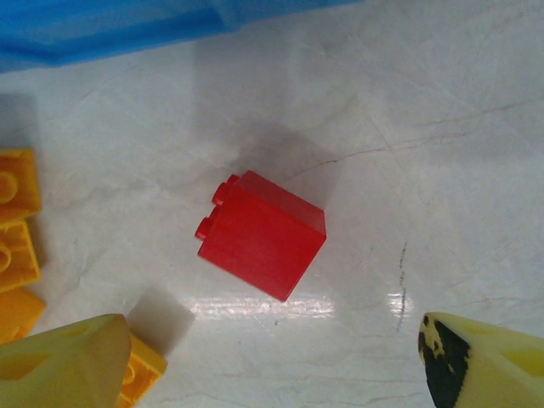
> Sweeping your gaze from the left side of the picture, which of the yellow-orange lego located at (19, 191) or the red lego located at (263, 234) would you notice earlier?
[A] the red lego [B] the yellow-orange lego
[B] the yellow-orange lego
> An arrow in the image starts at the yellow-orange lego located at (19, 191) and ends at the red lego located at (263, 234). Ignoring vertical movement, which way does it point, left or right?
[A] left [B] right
[B] right
